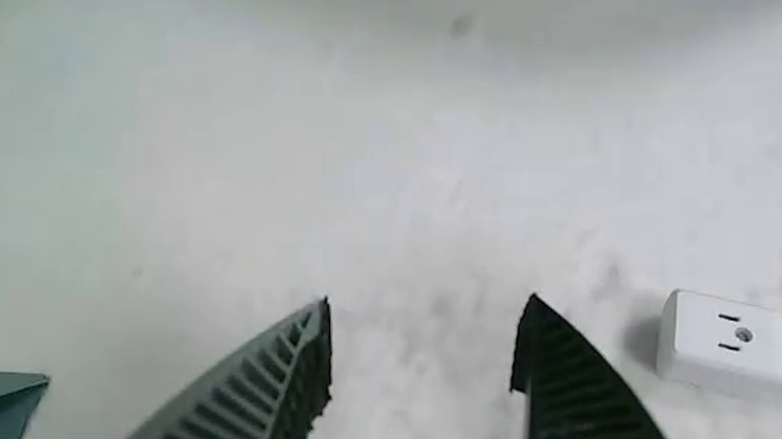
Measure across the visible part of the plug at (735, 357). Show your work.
Actual size ≈ 3.3 cm
Opposite edges: (728, 392), (747, 305)
Apparent size = √((747 − 728)² + (392 − 305)²) = 89 px
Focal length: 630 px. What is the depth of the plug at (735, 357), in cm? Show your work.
Distance from the camera = focal length × actual size / apparent size = 630 × 3.3 / 89 = 23.4 cm
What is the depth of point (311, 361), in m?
0.115
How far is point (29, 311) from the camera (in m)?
0.287
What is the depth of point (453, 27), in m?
0.393
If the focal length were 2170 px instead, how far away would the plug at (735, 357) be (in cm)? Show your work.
Distance from the camera = focal length × actual size / apparent size = 2170 × 3.3 / 89 = 80.5 cm
